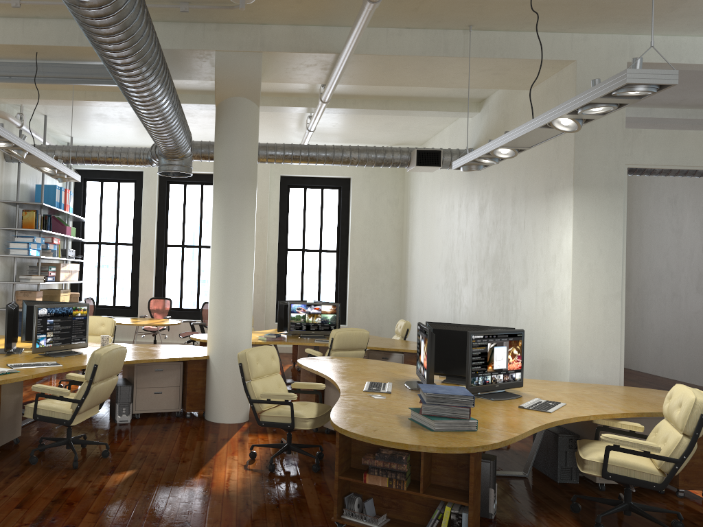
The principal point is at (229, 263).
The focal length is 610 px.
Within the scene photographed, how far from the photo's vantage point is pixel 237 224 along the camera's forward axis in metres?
6.92

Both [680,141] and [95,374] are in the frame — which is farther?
[680,141]

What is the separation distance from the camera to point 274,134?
1185cm

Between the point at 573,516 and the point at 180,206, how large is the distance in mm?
16743

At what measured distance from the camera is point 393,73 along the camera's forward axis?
23.7 feet

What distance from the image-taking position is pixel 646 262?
12.4m

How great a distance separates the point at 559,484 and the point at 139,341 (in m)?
9.63

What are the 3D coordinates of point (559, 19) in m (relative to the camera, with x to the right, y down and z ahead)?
(3.41, -2.52, 6.30)

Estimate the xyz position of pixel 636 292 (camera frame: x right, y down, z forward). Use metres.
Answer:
(8.46, 0.61, 12.66)

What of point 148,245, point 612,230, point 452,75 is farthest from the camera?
point 148,245

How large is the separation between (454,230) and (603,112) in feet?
20.2

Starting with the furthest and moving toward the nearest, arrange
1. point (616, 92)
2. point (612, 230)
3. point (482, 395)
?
point (612, 230)
point (482, 395)
point (616, 92)

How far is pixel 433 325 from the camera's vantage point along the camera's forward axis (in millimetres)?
5863

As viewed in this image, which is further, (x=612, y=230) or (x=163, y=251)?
(x=163, y=251)

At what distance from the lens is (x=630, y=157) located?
6574 mm

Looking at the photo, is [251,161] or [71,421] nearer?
[71,421]

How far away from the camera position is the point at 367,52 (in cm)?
665

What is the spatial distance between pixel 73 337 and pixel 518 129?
4896 mm

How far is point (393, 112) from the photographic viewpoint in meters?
9.47

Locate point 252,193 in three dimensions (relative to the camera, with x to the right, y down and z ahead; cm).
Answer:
(27, -80, 703)

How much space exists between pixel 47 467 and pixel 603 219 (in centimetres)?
615

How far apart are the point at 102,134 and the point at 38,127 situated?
49.0 inches

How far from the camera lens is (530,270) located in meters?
7.49
